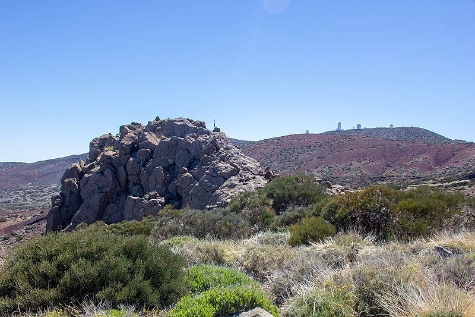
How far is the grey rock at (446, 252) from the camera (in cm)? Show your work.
Edge pixels: (434, 248), (455, 254)
Physical size ≈ 40.9 cm
Size in pixels = sqrt((455 - 434)^2 + (254 - 248)^2) = 22 px
Focal length ≈ 290 px
Distance from the camera = focal length * physical size / size in pixels = 290 * 40.9 / 22 = 539.1 cm
